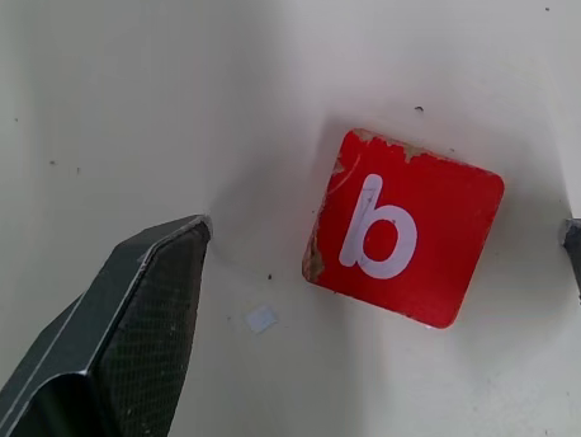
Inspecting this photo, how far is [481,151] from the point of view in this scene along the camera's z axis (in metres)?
0.104

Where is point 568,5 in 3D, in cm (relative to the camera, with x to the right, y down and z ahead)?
(5.8, -4.4, 10.1)

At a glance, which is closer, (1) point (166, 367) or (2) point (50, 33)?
(1) point (166, 367)

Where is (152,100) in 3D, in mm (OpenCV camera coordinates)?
(-29, -25, 105)

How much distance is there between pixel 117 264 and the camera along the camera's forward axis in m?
0.075

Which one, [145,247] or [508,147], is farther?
[508,147]

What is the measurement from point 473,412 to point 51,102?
11.3cm

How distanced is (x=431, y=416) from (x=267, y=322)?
4.2 centimetres

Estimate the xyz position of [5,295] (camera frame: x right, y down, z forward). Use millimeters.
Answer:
(-62, 17, 109)

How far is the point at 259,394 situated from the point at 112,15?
8.7cm

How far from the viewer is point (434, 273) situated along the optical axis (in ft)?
0.313

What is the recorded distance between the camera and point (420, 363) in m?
0.109

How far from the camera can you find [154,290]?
0.075 meters

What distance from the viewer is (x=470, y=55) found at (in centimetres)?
10.2

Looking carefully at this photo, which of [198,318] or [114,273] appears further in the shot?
[198,318]

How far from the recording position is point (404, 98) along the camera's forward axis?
0.103 metres

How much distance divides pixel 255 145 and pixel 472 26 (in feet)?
0.169

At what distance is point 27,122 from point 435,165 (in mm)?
85

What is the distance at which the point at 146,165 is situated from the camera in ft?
0.348

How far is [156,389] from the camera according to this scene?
0.075m

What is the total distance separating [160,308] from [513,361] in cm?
7.7
